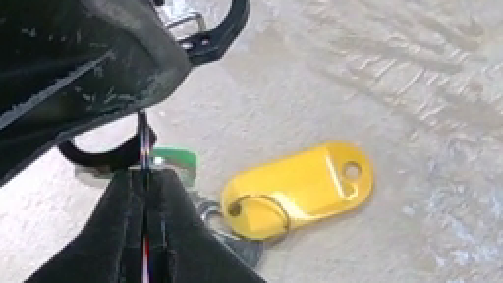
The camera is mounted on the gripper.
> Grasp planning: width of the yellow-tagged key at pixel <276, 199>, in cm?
2.1cm.
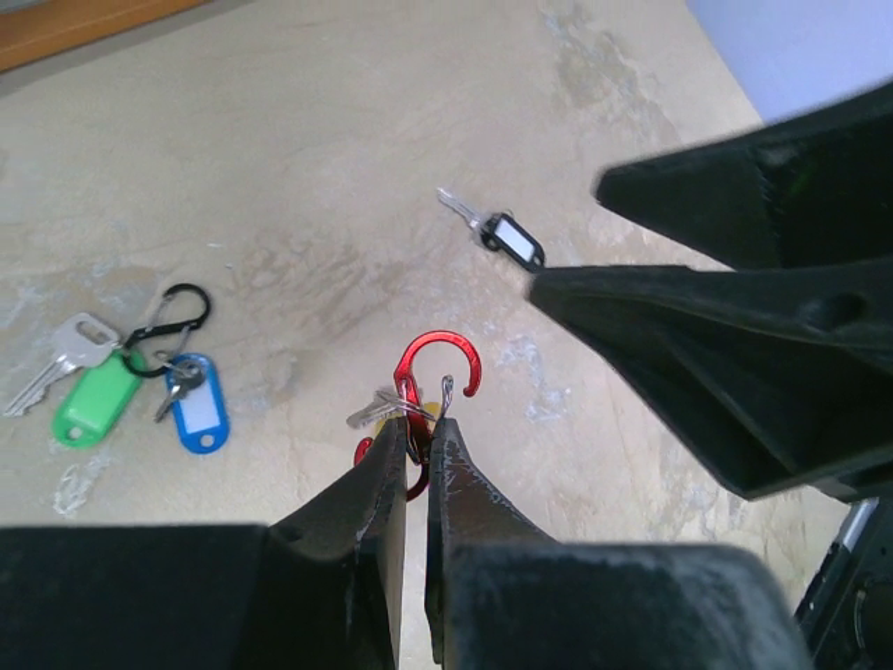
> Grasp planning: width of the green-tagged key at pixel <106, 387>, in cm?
2.3cm.
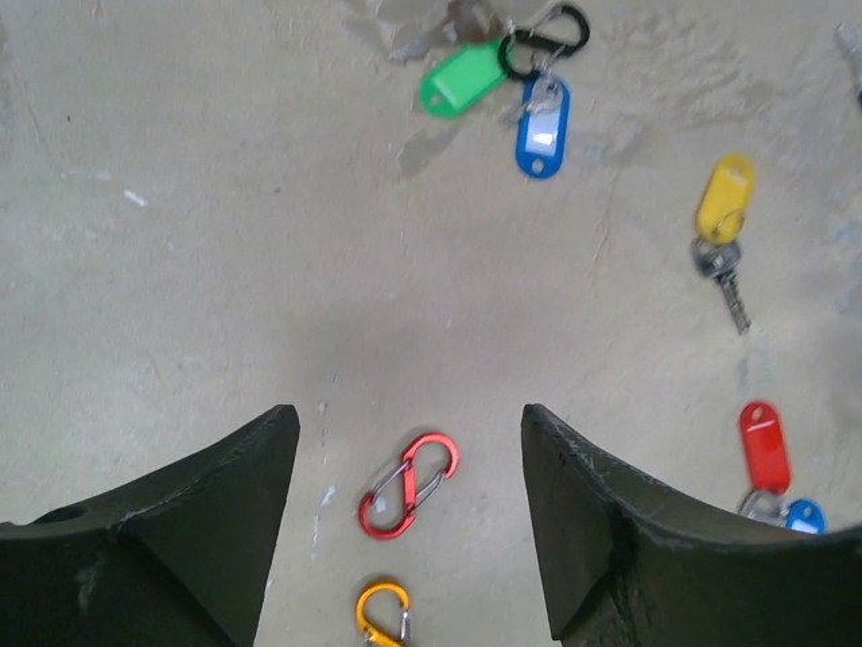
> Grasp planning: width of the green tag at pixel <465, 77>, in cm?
2.2cm.
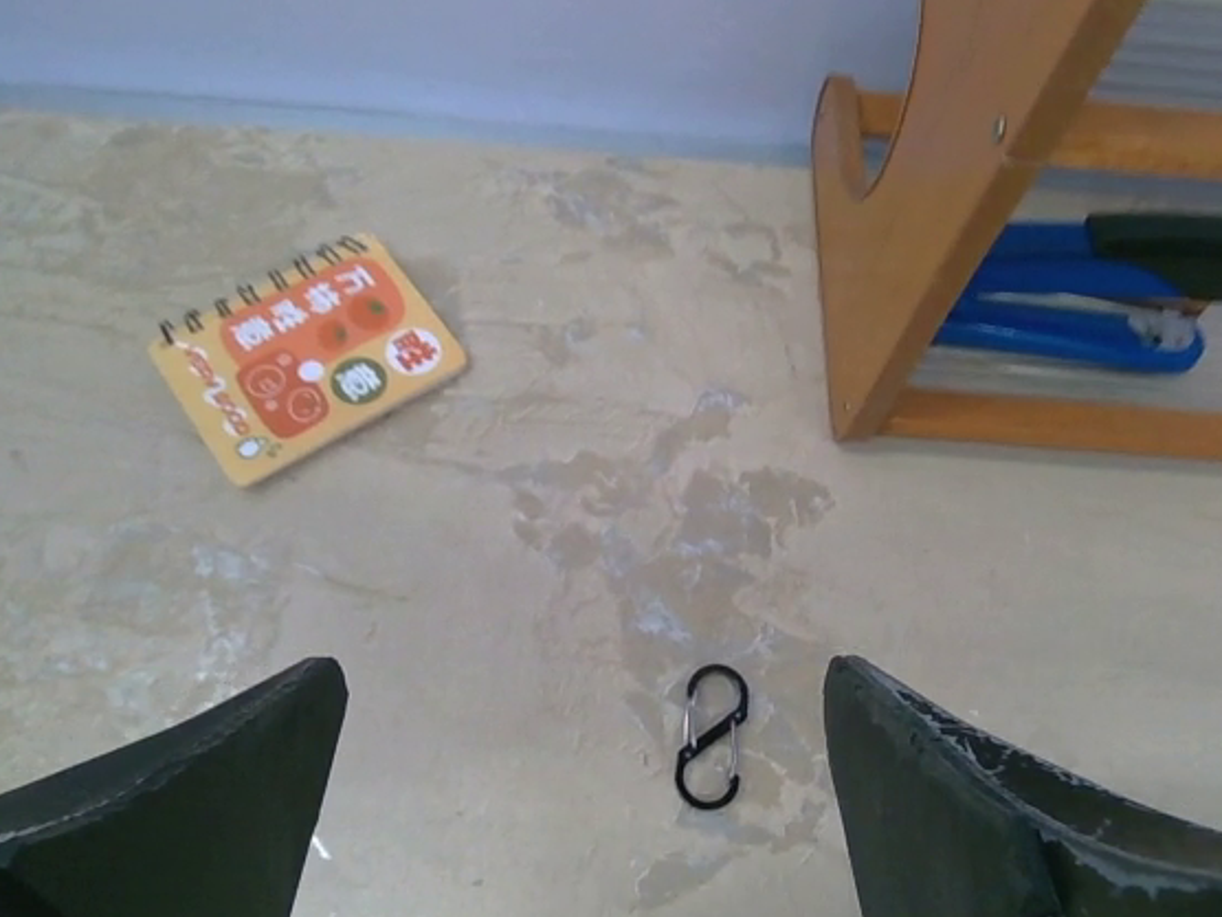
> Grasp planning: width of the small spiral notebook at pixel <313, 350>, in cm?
10.4cm.
